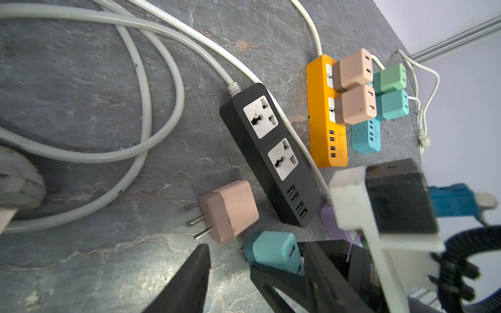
To centre the orange power strip at pixel [327, 134] in the shot, which way should the camera pan, right or left? Answer: right
With y measured upward from the image's bottom edge, which of the orange power strip at pixel [327, 134] or the teal plug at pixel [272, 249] comes first when sorting by y descending? Answer: the orange power strip
